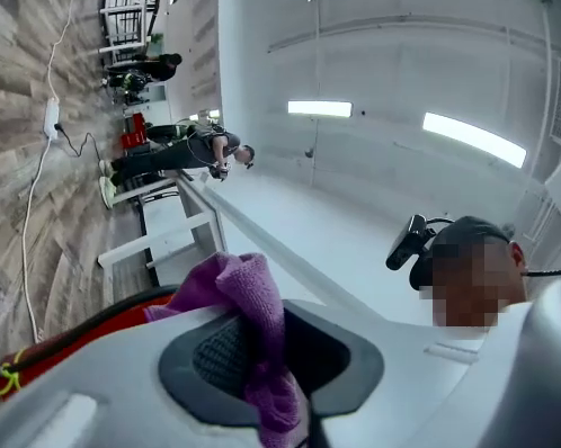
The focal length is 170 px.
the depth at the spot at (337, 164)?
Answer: ~2.82 m
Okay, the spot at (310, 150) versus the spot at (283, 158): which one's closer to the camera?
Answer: the spot at (310, 150)
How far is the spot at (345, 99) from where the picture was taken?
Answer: ~2.33 m
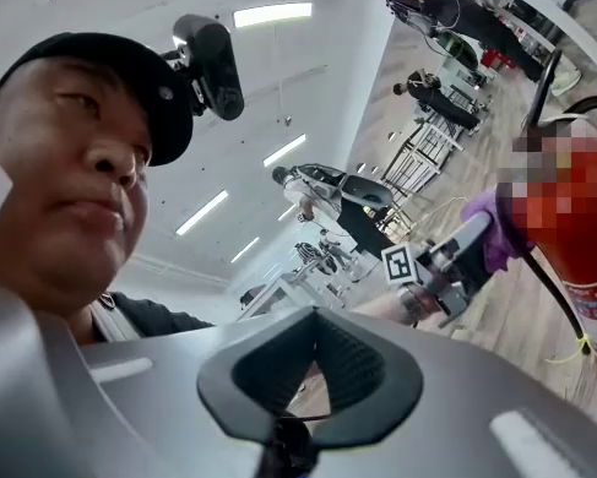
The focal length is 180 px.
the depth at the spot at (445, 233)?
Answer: ~1.13 m
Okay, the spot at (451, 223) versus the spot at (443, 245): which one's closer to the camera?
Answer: the spot at (443, 245)
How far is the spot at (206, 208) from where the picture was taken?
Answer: ~3.06 m
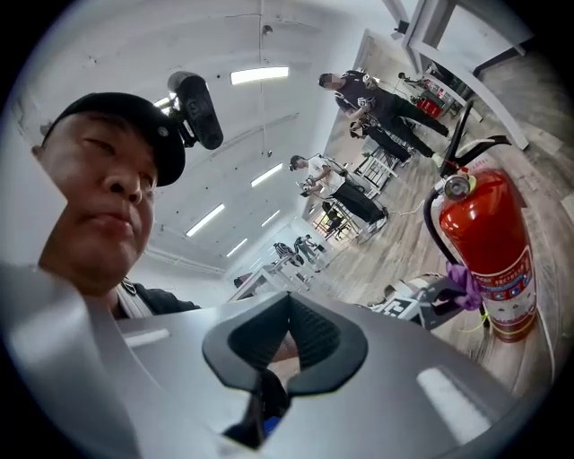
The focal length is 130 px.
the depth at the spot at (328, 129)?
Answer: ~3.11 m
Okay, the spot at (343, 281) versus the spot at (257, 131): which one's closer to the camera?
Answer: the spot at (343, 281)
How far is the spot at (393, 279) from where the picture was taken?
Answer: ~0.67 m
